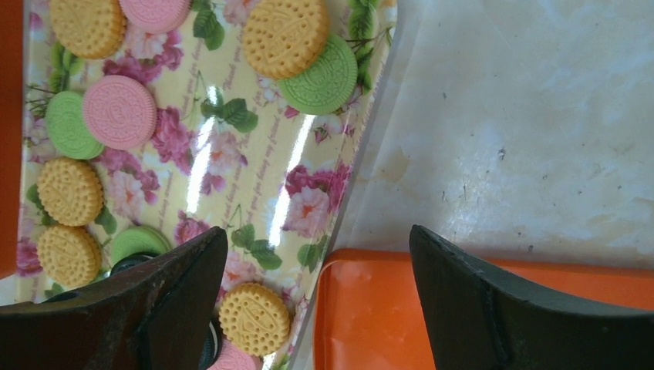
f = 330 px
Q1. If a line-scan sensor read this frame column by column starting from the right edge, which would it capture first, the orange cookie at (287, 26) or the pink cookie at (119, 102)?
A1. the orange cookie

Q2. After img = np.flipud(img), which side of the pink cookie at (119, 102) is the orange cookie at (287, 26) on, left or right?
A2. right

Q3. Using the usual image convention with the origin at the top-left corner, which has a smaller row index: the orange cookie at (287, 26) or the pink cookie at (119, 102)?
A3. the orange cookie

